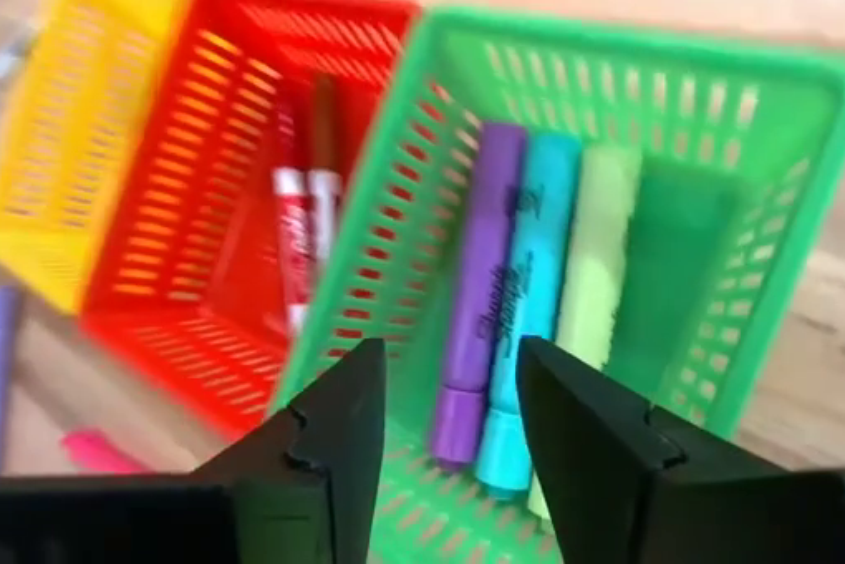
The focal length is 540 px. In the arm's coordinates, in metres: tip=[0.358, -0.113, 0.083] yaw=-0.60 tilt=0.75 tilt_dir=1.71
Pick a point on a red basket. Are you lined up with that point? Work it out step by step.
Red basket: pixel (184, 307)
Going straight down, the gripper lands at: (572, 355)
Gap right in the image ≈ -0.174 m
Gap up in the image ≈ 0.022 m
Image right, in the arm's axes = (cos(yaw), sin(yaw)) = (cos(-0.60), sin(-0.60)) = (0.825, -0.565)
Image up, in the arm's axes = (-sin(yaw), cos(yaw)) = (0.565, 0.825)
Move = gap right × image right + gap up × image up = -0.174 × (0.825, -0.565) + 0.022 × (0.565, 0.825) = (-0.131, 0.116) m
New position = tip + move = (0.358, -0.113) + (-0.131, 0.116) = (0.227, 0.003) m
Distance to move = √((-0.131)² + 0.116²) = 0.175 m
Lined up (within 0.02 m)? 0.175 ≥ 0.02, so no
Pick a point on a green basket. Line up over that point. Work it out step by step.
Green basket: pixel (739, 115)
Going straight down, the gripper lands at: (572, 355)
Gap right in the image ≈ 0.054 m
Gap up in the image ≈ 0.060 m
Image right, in the arm's axes = (cos(yaw), sin(yaw)) = (cos(-0.60), sin(-0.60)) = (0.825, -0.565)
Image up, in the arm's axes = (-sin(yaw), cos(yaw)) = (0.565, 0.825)
Move = gap right × image right + gap up × image up = 0.054 × (0.825, -0.565) + 0.060 × (0.565, 0.825) = (0.078, 0.019) m
New position = tip + move = (0.358, -0.113) + (0.078, 0.019) = (0.436, -0.094) m
Distance to move = √(0.078² + 0.019²) = 0.080 m
Lined up before the move (within 0.02 m)? 0.080 ≥ 0.02, so no
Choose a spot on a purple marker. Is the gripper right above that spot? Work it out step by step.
Purple marker: pixel (497, 168)
Going straight down, the gripper lands at: (572, 355)
Gap right in the image ≈ -0.016 m
Gap up in the image ≈ 0.063 m
Image right, in the arm's axes = (cos(yaw), sin(yaw)) = (cos(-0.60), sin(-0.60)) = (0.825, -0.565)
Image up, in the arm's axes = (-sin(yaw), cos(yaw)) = (0.565, 0.825)
Move = gap right × image right + gap up × image up = -0.016 × (0.825, -0.565) + 0.063 × (0.565, 0.825) = (0.022, 0.061) m
New position = tip + move = (0.358, -0.113) + (0.022, 0.061) = (0.380, -0.052) m
Distance to move = √(0.022² + 0.061²) = 0.065 m
Lined up (within 0.02 m)? 0.065 ≥ 0.02, so no
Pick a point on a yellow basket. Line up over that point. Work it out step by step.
Yellow basket: pixel (77, 110)
Going straight down, the gripper lands at: (572, 355)
Gap right in the image ≈ -0.246 m
Gap up in the image ≈ 0.130 m
Image right, in the arm's axes = (cos(yaw), sin(yaw)) = (cos(-0.60), sin(-0.60)) = (0.825, -0.565)
Image up, in the arm's axes = (-sin(yaw), cos(yaw)) = (0.565, 0.825)
Move = gap right × image right + gap up × image up = -0.246 × (0.825, -0.565) + 0.130 × (0.565, 0.825) = (-0.130, 0.246) m
New position = tip + move = (0.358, -0.113) + (-0.130, 0.246) = (0.228, 0.133) m
Distance to move = √((-0.130)² + 0.246²) = 0.278 m
Lined up before the move (within 0.02 m)? 0.278 ≥ 0.02, so no
